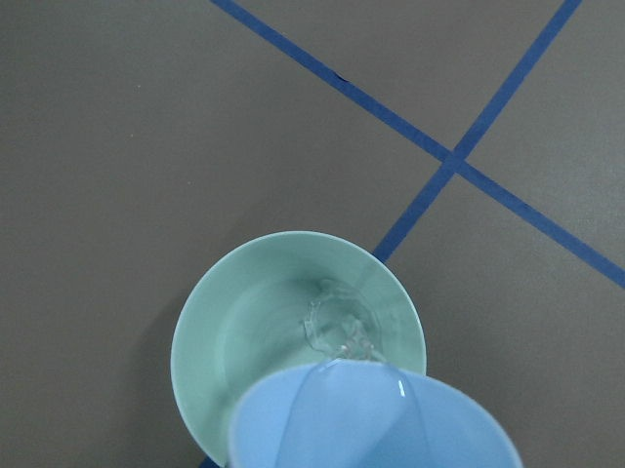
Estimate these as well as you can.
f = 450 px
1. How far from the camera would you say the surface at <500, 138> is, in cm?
The camera is 30 cm from the surface at <500, 138>.
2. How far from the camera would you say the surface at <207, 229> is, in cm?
The camera is 27 cm from the surface at <207, 229>.
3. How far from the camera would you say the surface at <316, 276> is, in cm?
The camera is 25 cm from the surface at <316, 276>.
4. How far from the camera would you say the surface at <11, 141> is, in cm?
The camera is 29 cm from the surface at <11, 141>.
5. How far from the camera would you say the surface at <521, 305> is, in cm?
The camera is 26 cm from the surface at <521, 305>.
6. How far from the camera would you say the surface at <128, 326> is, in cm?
The camera is 26 cm from the surface at <128, 326>.
